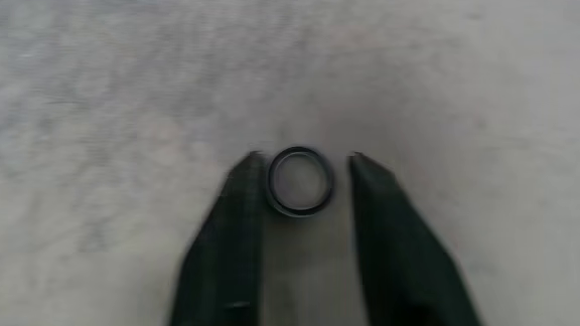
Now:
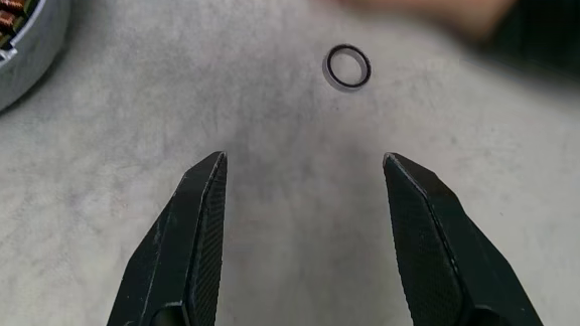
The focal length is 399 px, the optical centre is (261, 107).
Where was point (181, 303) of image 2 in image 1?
on the gripper
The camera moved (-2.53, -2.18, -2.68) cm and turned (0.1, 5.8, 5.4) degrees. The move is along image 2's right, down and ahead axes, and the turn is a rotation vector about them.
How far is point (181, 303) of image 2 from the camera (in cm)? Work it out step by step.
In image 1: it moves with the camera, so can't triangulate
Depth ≈ 5.8 cm
